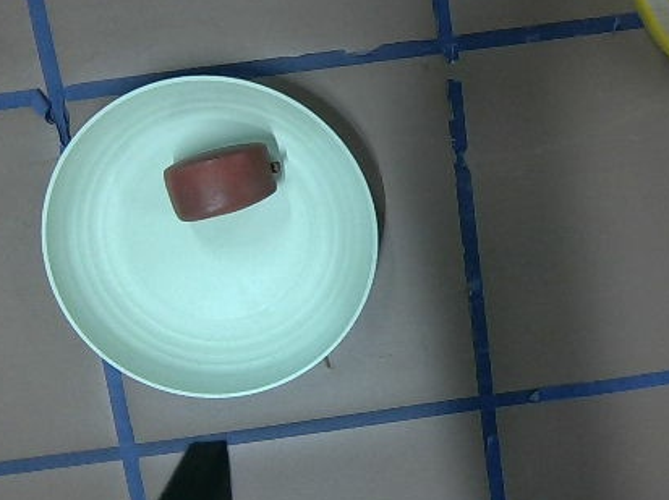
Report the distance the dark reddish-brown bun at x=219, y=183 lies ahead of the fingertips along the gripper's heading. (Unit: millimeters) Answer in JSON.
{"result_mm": 272}
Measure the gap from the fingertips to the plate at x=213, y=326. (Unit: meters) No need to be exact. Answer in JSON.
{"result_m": 0.35}
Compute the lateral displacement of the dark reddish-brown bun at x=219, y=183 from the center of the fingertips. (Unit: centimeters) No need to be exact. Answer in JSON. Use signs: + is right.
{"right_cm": -11}
